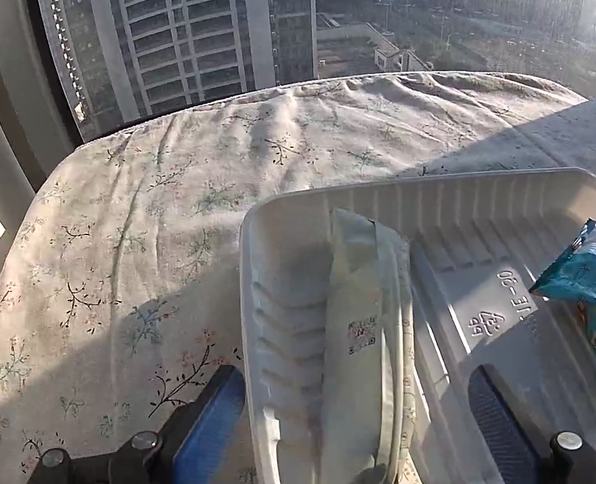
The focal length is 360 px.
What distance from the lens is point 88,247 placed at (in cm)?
25.5

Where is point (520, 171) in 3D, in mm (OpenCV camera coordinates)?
(156, -55, 215)

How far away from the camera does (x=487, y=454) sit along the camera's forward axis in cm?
12.4

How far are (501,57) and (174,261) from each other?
0.59 metres

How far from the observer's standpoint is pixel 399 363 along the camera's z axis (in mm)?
126

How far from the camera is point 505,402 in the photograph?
3.00 inches

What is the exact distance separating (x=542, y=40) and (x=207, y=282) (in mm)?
659

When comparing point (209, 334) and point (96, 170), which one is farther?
point (96, 170)

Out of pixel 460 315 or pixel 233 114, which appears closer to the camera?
pixel 460 315

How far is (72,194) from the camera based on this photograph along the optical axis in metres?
0.32

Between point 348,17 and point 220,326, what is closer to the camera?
point 220,326

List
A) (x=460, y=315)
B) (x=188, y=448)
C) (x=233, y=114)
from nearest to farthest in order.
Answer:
(x=188, y=448), (x=460, y=315), (x=233, y=114)

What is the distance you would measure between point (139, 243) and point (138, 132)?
0.20 metres

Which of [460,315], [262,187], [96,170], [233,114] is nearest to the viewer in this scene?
[460,315]

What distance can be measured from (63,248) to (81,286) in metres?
0.06

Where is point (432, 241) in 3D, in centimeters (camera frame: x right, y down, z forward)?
(8.6, -0.1, 21.8)

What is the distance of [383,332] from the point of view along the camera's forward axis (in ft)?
0.45

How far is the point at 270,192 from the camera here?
26.9 centimetres

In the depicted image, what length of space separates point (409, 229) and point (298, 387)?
12.6cm

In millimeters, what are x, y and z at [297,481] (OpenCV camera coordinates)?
(-3, 88, 110)

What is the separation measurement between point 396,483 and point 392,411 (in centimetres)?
2.8

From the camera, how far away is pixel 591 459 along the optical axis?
4.7 centimetres

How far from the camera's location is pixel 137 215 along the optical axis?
273mm
